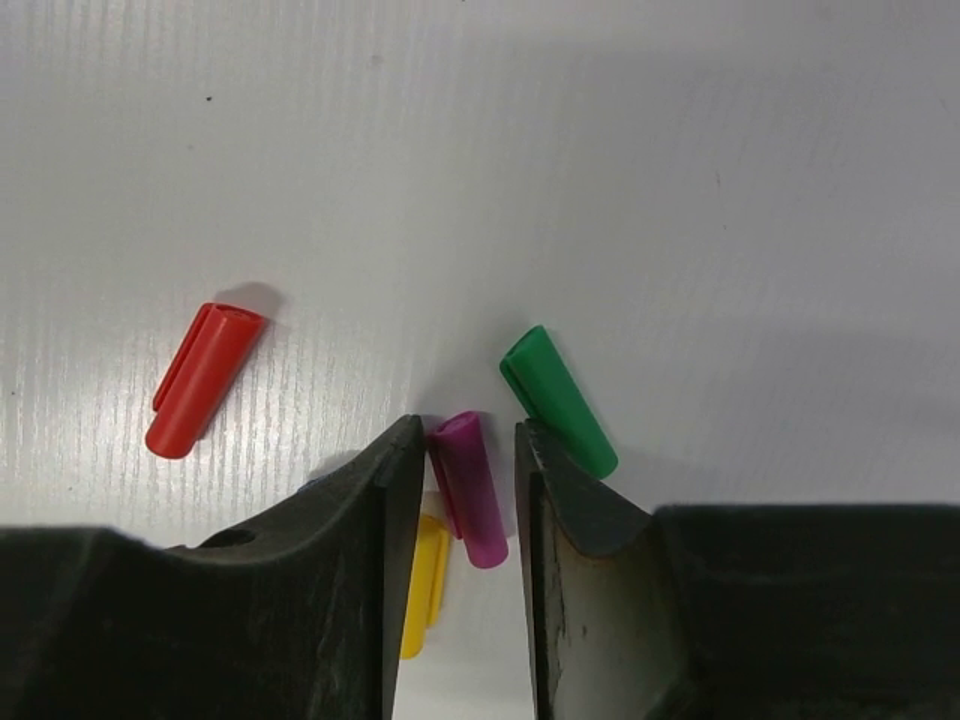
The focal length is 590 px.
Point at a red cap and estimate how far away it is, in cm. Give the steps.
Pixel: (203, 378)
Opposite edges: (171, 362), (225, 395)
Size in the image = sqrt((225 - 171)^2 + (395 - 362)^2) = 63 px
Real size: about 1.4 cm
Depth = focal length * real size / size in the image = 590 * 1.4 / 63 = 13.1 cm
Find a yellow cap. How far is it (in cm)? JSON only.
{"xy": [426, 585], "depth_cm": 15.9}
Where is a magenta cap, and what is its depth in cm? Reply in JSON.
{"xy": [468, 488], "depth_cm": 15.1}
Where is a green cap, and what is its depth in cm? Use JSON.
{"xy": [560, 402], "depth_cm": 14.2}
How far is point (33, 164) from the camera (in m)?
0.13
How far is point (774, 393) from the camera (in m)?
0.15
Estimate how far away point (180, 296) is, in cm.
13.8
